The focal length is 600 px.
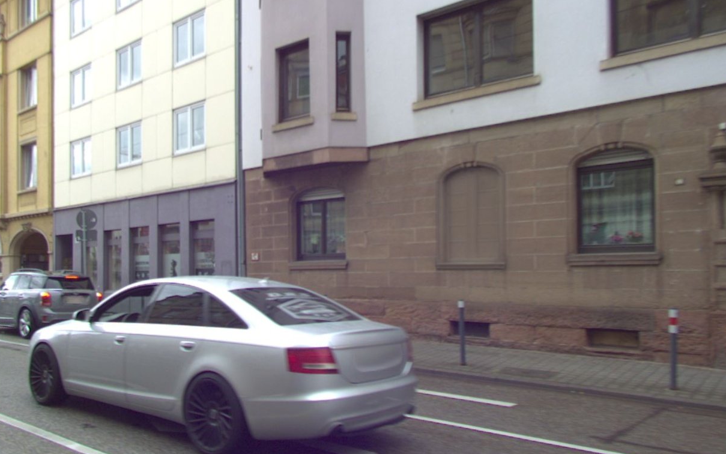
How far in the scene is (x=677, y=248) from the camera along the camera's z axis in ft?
33.0

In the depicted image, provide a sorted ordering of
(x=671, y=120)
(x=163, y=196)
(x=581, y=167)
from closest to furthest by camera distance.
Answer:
(x=671, y=120) < (x=581, y=167) < (x=163, y=196)

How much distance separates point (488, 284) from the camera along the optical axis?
11749 mm

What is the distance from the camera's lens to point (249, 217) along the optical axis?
15493 millimetres

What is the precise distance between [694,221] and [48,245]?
20.9 m

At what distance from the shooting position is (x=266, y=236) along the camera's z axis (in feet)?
49.6

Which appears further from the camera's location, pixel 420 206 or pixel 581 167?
pixel 420 206

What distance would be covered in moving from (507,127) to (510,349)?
3.97 meters

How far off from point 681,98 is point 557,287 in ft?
11.3

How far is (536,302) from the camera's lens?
11227mm

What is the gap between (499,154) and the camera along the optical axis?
11823mm

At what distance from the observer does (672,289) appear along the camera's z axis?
10.1m

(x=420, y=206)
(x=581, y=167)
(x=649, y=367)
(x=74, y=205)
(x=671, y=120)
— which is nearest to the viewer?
(x=649, y=367)

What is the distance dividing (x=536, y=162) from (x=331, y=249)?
533cm

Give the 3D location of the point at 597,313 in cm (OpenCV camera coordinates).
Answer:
(386, 142, 1059)

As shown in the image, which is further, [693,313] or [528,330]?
[528,330]

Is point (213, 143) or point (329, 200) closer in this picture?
point (329, 200)

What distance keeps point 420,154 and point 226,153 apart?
5.91 meters

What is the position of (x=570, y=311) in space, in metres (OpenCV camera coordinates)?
(3.51, 1.44, 10.82)

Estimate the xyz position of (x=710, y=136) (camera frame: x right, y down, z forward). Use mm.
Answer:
(5164, -1309, 9933)

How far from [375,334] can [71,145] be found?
20.3 m

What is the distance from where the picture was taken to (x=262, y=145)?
1528 centimetres

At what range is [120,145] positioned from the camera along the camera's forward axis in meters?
19.4
